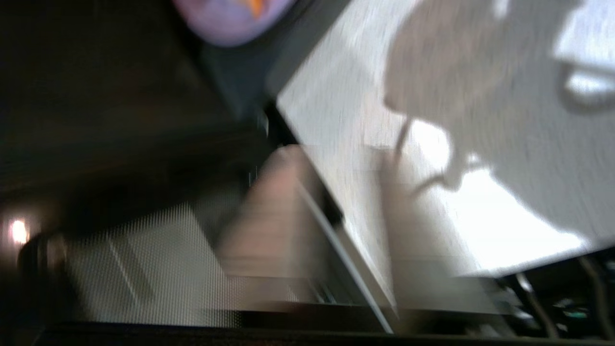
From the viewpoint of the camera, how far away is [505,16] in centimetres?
18.7

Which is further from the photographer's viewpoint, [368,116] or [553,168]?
[368,116]

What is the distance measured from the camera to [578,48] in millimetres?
170

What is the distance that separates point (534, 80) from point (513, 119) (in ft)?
0.081

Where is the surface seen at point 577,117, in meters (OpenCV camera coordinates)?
(0.156, -0.033, 0.177)

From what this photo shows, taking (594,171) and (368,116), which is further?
(368,116)

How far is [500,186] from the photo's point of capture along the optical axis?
0.209 meters

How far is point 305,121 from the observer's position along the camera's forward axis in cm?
30.7

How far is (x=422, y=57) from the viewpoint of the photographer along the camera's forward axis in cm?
22.1

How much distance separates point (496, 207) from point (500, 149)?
4.3 cm

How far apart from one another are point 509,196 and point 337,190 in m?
0.148

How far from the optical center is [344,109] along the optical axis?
275 mm

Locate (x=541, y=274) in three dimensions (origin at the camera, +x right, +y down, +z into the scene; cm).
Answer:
(16.4, 7.2, 21.6)

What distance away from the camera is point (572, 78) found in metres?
0.174

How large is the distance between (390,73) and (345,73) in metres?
0.041

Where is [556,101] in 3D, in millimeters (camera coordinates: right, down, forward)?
(143, -42, 176)

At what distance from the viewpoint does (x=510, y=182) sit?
0.204 metres

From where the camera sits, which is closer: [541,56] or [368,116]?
[541,56]

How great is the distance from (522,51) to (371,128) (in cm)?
11.6

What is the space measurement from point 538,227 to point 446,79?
0.389 ft

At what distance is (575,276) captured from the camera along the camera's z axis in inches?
8.00
